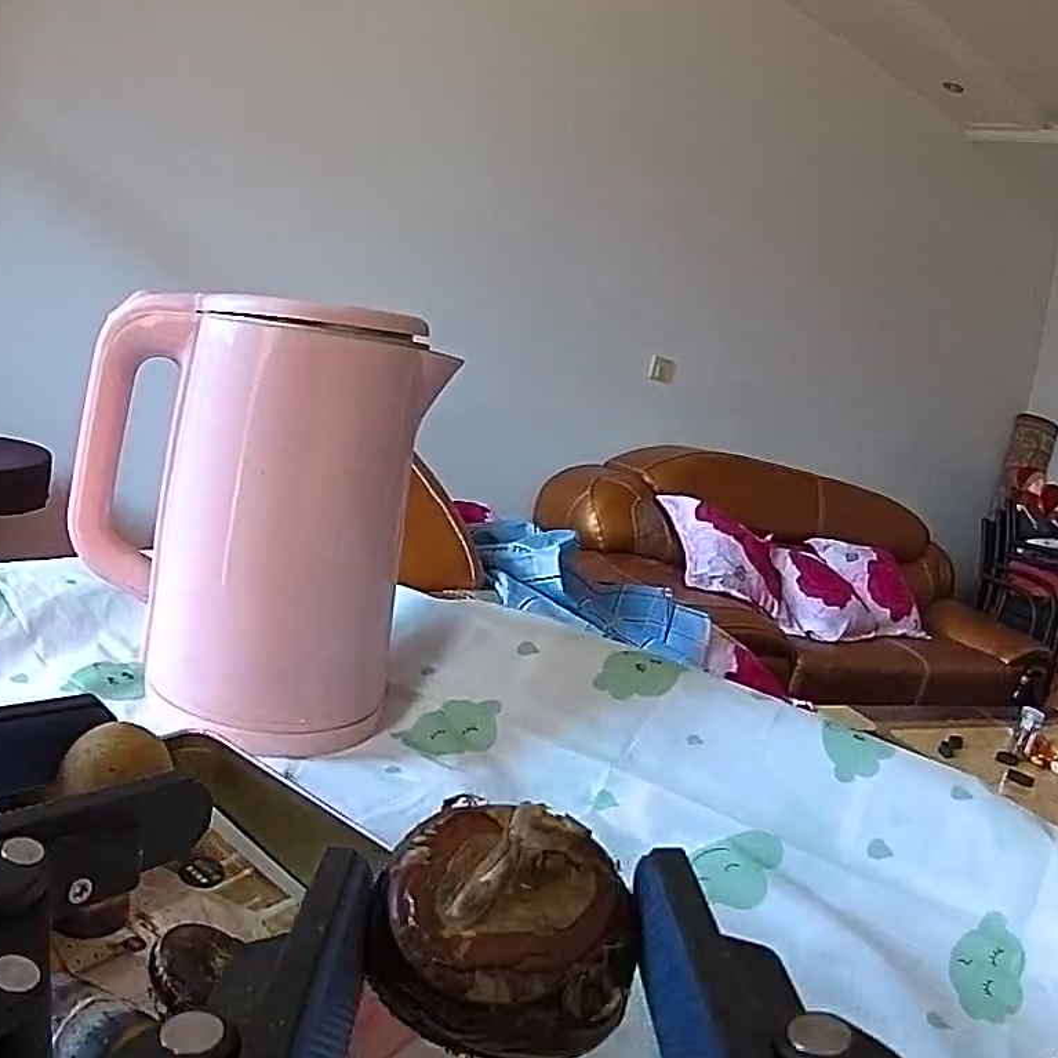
[request] If a divider were set up midway between the pink kettle and the dark brown fruit located at 505,938, which compartment would the dark brown fruit located at 505,938 end up in, from the camera's view: left or right?
[reply] right
[request] If the photo is flipped horizontally, on which side of the dark brown fruit located at 505,938 would the pink kettle appear: right or left?
[reply] right
[request] Trimming the picture strip by strip from its bottom, does the dark brown fruit located at 505,938 survive longer than the pink kettle?
[reply] no
[request] If the pink kettle were perfectly sharp in this shot, would any blur on the dark brown fruit located at 505,938 come from it being in front of the focus or behind the focus?
[reply] in front of the focus
[request] Lowering the maximum range of a depth filter until one of the pink kettle or the dark brown fruit located at 505,938 is dropped, which goes first?
[reply] the pink kettle
